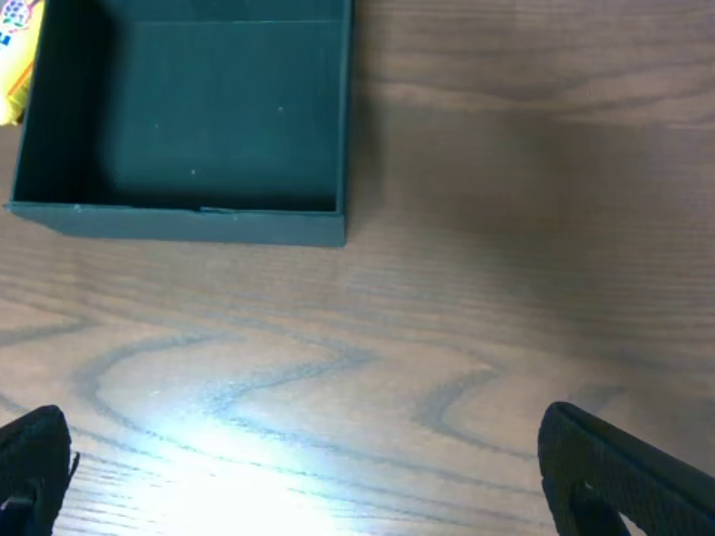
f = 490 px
> To centre the container at pixel (183, 148) in a zoomed-in view, which direction should the view window pan, left or right? Return JSON.
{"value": "left"}
> Would shoving the container at pixel (183, 148) leftward bring it closer to the middle of the picture? Return JSON.
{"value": "no"}
